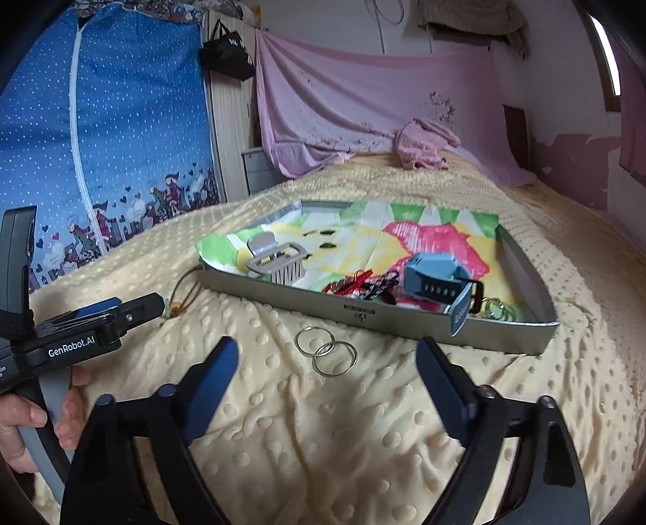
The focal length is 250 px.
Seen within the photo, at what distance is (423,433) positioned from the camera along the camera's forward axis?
0.359ft

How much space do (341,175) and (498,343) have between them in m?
0.83

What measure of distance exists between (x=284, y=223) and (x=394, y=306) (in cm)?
27.8

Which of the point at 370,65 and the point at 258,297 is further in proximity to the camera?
the point at 370,65

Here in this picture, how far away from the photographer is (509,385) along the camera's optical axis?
118 millimetres

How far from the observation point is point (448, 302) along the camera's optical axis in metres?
0.16

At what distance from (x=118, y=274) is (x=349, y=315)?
0.968ft

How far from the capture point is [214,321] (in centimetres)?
19.9

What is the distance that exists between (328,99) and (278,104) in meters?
0.31

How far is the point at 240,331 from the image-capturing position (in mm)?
189

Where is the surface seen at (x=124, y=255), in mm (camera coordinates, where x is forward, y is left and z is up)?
(293, 311, 26)

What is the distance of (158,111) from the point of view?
2.263 feet

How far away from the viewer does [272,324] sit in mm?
192

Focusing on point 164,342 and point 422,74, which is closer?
point 164,342

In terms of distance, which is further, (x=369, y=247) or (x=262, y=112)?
(x=262, y=112)

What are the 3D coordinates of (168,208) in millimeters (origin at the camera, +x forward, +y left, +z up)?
(858, 648, 262)

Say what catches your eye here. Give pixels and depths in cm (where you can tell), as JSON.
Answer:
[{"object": "coiled hair tie", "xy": [497, 309]}, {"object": "hanging pink sheet", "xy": [363, 101], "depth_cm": 130.8}, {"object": "blue watch", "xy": [438, 279], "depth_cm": 16.7}, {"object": "pink towel", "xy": [424, 143], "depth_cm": 101.0}, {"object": "grey metal tray", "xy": [363, 313], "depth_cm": 17.6}, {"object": "blue dotted curtain", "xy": [121, 121]}]

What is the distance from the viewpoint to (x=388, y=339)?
175 millimetres
